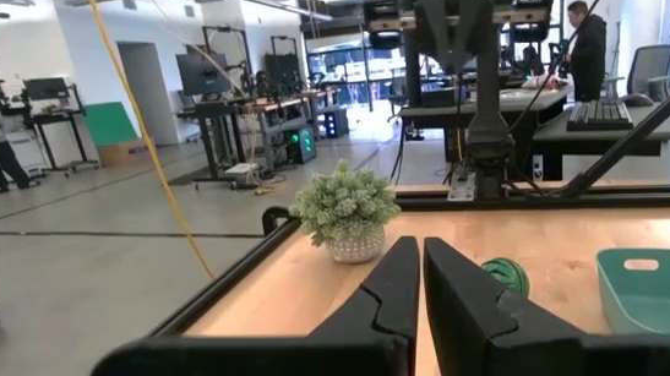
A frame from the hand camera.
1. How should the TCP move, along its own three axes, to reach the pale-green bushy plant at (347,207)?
left by 64 millimeters, down by 151 millimeters, forward by 397 millimeters
